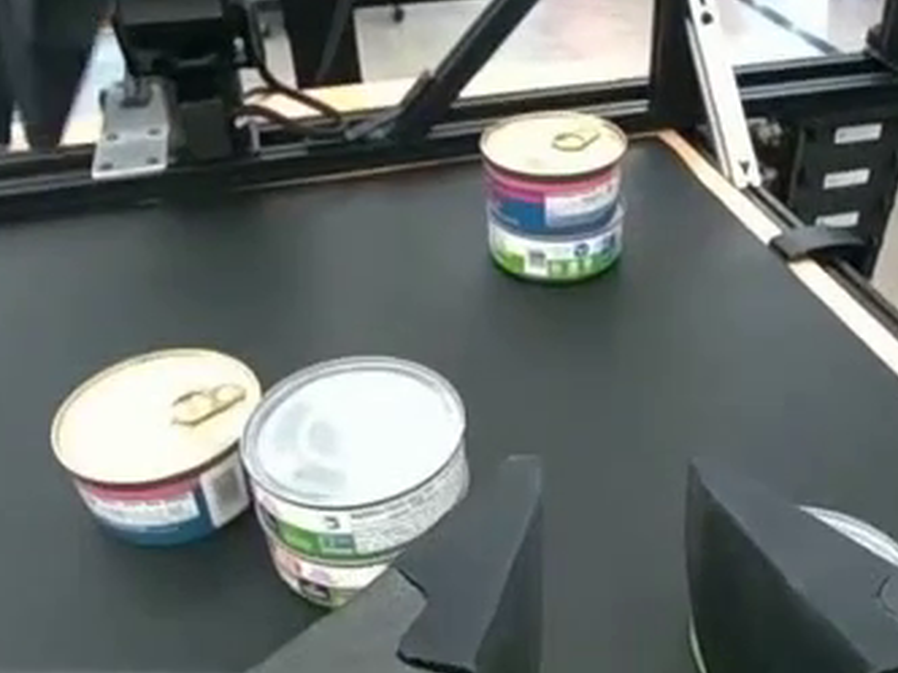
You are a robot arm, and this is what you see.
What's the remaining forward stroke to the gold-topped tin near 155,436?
9.2 in

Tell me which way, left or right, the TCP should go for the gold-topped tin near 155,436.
left

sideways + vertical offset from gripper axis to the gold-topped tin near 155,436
left by 6.6 in / down by 3.9 in

